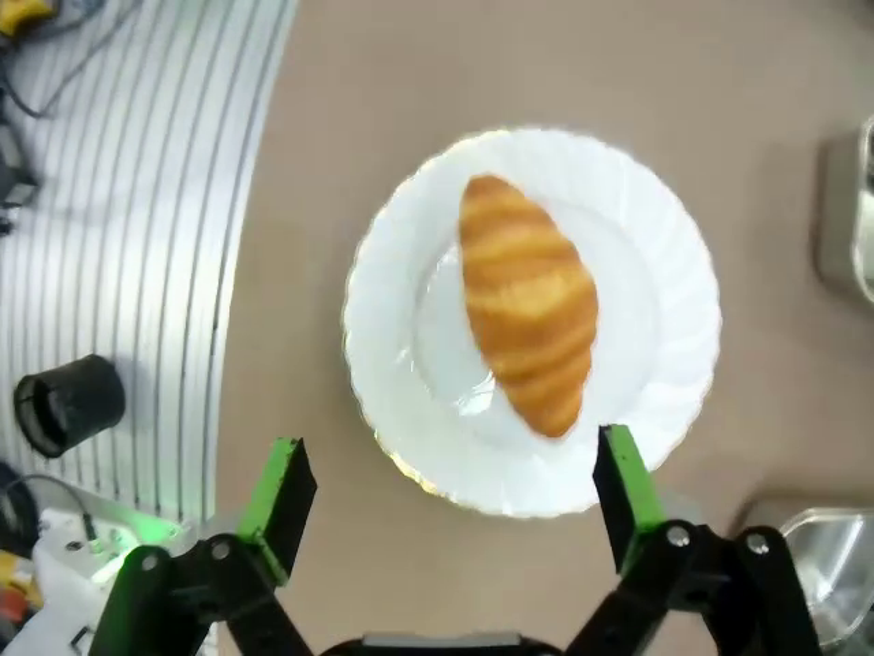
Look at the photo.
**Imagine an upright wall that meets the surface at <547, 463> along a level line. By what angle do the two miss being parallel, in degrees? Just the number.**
82

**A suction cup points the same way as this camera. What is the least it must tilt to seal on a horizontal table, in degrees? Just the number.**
7

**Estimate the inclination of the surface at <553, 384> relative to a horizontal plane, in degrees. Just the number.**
21

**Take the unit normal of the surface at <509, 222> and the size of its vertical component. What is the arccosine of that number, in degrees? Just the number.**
18

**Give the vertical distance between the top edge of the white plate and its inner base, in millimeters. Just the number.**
10

